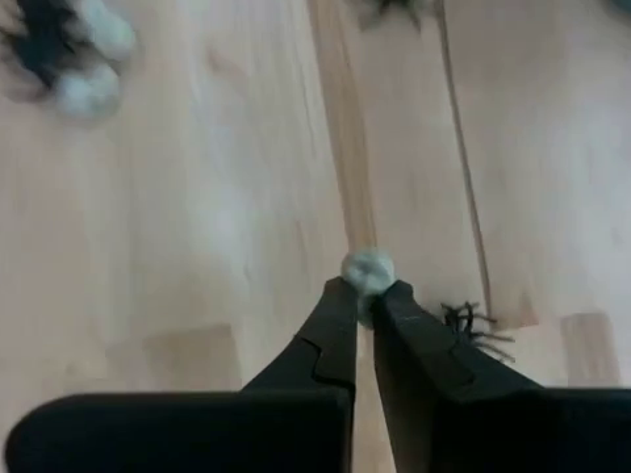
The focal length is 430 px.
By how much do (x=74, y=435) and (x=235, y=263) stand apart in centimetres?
10.8

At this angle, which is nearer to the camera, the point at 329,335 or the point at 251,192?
the point at 329,335

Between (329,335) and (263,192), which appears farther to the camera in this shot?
(263,192)

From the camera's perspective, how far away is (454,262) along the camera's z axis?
14.5cm

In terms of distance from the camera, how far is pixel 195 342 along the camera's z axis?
0.476 feet

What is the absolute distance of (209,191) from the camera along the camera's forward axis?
0.474ft

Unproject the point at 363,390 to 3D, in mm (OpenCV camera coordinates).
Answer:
(17, 53, 146)

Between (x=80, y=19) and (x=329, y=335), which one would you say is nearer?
(x=329, y=335)

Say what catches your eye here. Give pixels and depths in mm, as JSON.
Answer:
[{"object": "black spider", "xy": [475, 327], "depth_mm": 145}]

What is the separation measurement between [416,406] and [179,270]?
99 millimetres

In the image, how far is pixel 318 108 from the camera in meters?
0.144

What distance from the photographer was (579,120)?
145 millimetres

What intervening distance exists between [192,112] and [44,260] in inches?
2.74

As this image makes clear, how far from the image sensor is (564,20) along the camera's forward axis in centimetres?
14.5

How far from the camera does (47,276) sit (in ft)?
0.474

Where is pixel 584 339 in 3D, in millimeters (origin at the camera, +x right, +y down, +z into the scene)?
(95, 36, 146)

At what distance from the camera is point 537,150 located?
145mm

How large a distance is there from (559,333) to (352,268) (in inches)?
3.56
